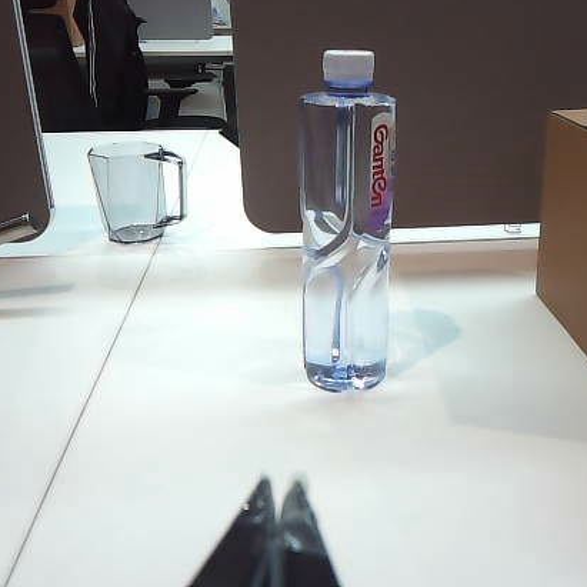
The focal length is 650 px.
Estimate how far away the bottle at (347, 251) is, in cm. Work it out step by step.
Physical span ≈ 23.4 cm
Opposite edges: (347, 52), (347, 390)
Span in pixels = 390 − 52 = 338 px
Depth = focal length × physical span / span in pixels = 650 × 23.4 / 338 = 45.0 cm
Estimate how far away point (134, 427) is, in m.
0.429
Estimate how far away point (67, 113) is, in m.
2.457
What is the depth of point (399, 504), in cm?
36.3
